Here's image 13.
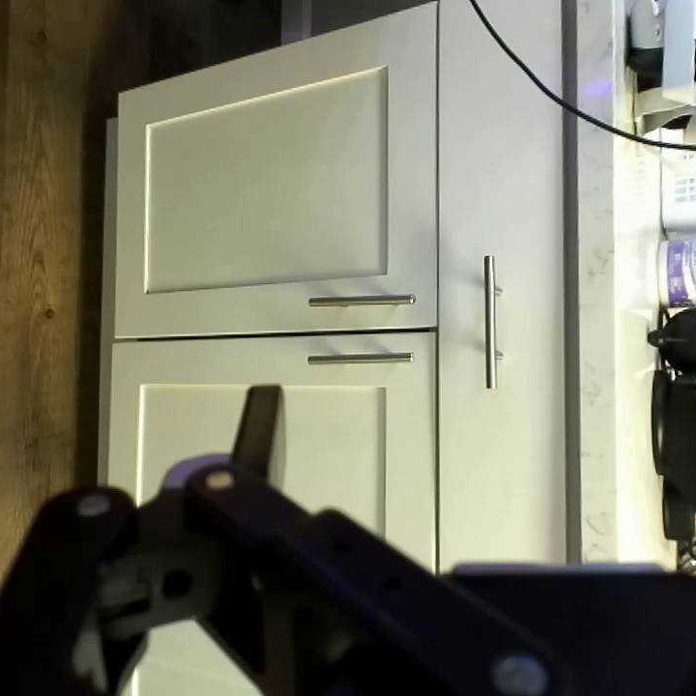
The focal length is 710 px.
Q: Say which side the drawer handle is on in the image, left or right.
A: right
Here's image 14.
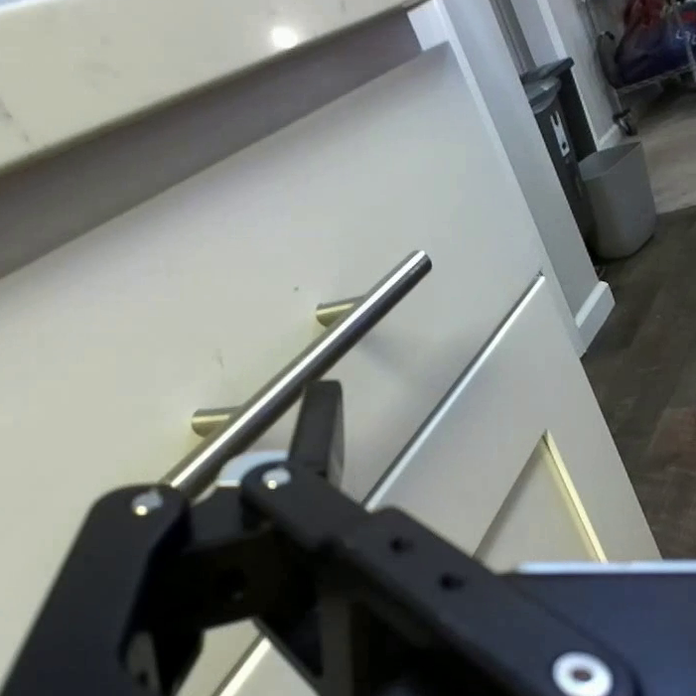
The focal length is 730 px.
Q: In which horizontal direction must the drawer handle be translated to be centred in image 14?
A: right
